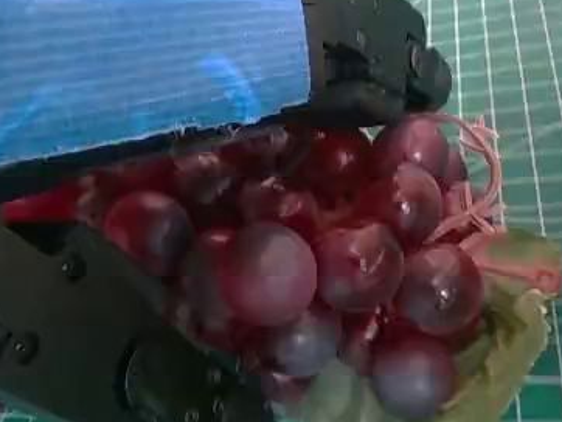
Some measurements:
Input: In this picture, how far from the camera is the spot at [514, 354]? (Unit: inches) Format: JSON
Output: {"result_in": 4.7}
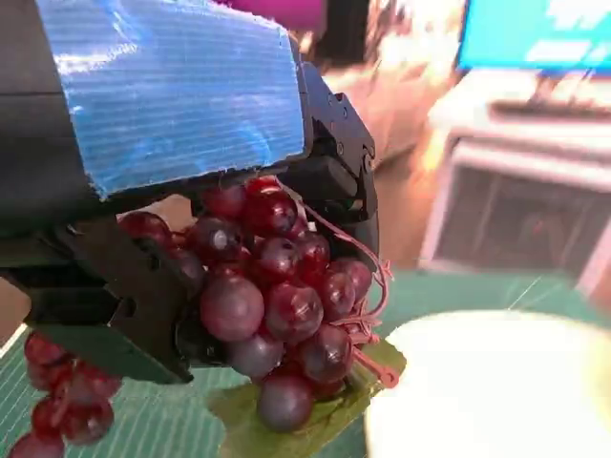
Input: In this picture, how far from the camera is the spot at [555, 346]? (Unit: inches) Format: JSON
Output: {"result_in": 11.8}
